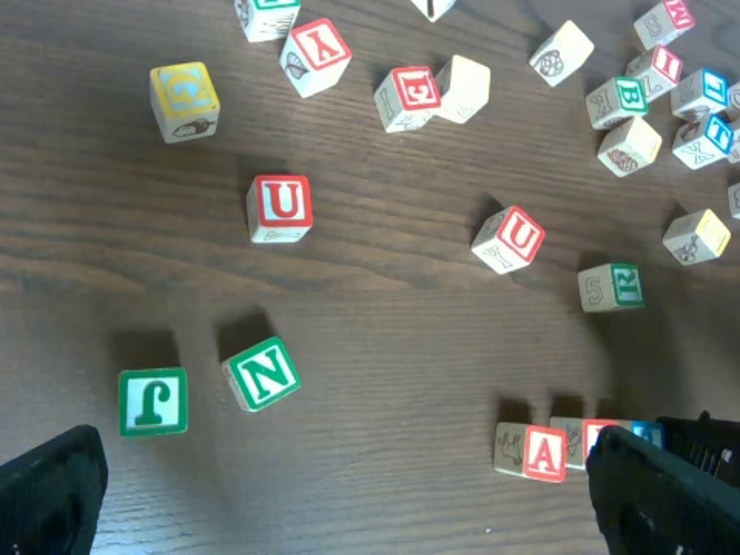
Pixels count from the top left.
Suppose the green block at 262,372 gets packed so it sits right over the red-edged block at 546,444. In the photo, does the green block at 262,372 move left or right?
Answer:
right
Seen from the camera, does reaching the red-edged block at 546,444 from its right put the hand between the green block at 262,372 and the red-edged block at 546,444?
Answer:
no
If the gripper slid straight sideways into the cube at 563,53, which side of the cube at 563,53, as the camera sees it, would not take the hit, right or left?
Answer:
right
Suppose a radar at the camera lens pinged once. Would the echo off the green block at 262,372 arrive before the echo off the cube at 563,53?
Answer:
yes
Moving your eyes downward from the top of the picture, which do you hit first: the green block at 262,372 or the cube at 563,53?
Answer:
the cube
